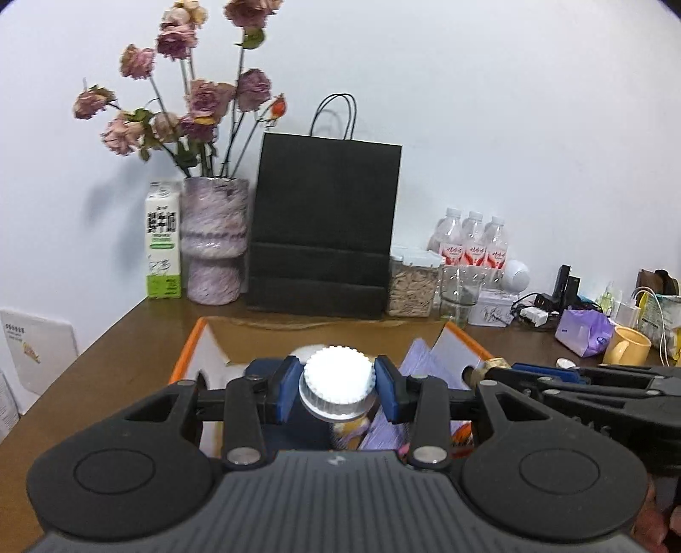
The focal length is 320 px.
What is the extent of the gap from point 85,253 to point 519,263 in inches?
43.42

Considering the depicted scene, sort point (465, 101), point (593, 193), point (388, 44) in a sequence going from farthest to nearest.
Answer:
1. point (593, 193)
2. point (465, 101)
3. point (388, 44)

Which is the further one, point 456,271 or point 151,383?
point 456,271

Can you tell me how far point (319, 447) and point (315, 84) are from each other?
2.157 ft

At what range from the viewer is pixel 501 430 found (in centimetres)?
6.4

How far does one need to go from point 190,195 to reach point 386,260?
0.38m

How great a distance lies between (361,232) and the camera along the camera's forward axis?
56.9 cm

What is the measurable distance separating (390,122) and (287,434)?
63.2 cm

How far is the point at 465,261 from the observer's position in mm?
664

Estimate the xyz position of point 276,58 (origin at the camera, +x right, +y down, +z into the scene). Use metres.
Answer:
(-0.135, -0.488, 0.551)

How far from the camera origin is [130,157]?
58.1cm

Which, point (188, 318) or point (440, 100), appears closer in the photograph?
point (188, 318)

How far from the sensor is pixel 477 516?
40 mm

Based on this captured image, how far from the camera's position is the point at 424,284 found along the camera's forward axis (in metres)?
0.61

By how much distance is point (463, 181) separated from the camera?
668 millimetres

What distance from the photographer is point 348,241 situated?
573 millimetres

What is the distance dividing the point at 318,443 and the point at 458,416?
0.485 ft

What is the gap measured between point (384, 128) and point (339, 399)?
0.63 m

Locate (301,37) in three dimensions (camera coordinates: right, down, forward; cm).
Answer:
(-8.1, -54.1, 53.8)

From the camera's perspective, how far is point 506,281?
692mm

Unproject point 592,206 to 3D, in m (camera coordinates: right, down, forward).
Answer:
(0.769, -0.235, 0.711)

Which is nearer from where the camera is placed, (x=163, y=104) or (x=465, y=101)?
(x=163, y=104)

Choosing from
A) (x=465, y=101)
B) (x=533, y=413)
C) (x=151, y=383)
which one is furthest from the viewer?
(x=465, y=101)
